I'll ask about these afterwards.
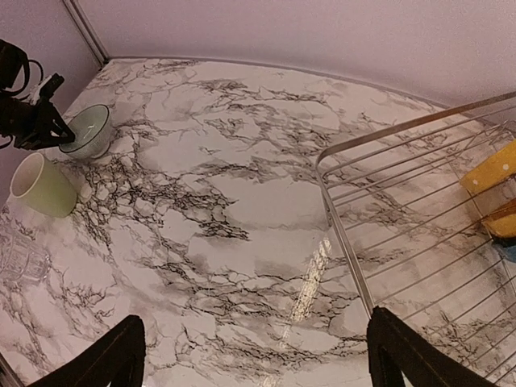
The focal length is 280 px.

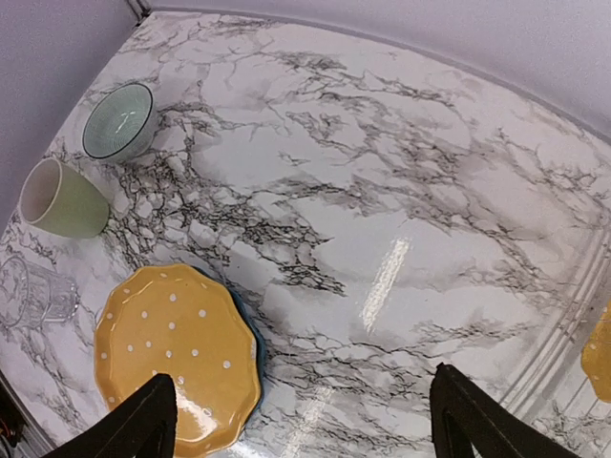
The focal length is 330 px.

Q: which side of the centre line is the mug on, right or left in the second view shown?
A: left
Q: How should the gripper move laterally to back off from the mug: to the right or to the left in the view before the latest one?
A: right
